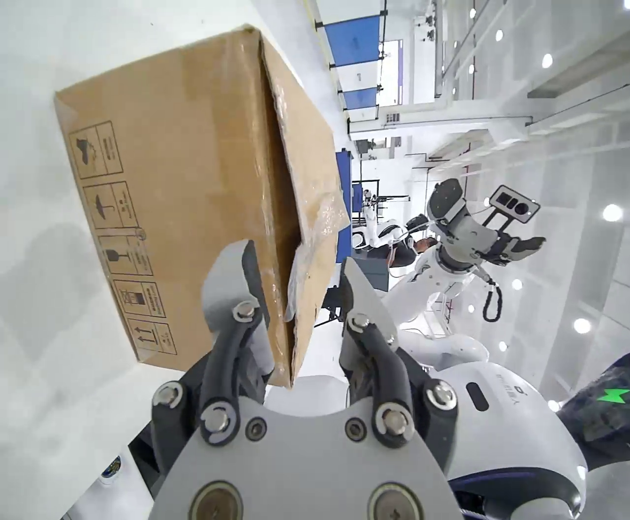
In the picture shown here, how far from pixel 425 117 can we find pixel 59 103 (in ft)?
19.396

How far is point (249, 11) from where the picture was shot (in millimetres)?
410

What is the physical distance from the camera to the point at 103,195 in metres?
0.171

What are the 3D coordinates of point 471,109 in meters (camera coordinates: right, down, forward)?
(3.045, -2.857, 4.108)

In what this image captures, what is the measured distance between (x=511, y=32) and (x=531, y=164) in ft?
7.319

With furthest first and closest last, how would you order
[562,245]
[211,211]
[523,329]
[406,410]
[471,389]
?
1. [523,329]
2. [562,245]
3. [471,389]
4. [211,211]
5. [406,410]

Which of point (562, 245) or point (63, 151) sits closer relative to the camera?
point (63, 151)

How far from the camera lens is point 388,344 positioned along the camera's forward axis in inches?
3.17

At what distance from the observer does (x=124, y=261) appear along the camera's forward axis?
0.618 ft

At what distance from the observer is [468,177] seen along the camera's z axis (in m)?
5.536

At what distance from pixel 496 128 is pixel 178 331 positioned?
5.667 m

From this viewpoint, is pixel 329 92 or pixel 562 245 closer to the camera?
pixel 562 245

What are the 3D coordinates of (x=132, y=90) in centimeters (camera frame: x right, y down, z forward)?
(-10.8, -10.9, 13.8)

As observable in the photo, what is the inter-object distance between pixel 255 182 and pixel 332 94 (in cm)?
566.3

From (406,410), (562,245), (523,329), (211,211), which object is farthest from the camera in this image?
(523,329)

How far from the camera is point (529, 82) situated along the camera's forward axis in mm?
3225

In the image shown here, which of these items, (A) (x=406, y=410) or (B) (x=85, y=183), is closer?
(A) (x=406, y=410)

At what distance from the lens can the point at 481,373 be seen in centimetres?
52.0

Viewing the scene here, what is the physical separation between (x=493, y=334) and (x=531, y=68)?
463.8 centimetres

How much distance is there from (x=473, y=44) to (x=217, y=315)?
6247 millimetres

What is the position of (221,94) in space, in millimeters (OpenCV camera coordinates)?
(-47, -95, 127)

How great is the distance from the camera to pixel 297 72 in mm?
2664

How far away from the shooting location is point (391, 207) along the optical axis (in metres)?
6.349
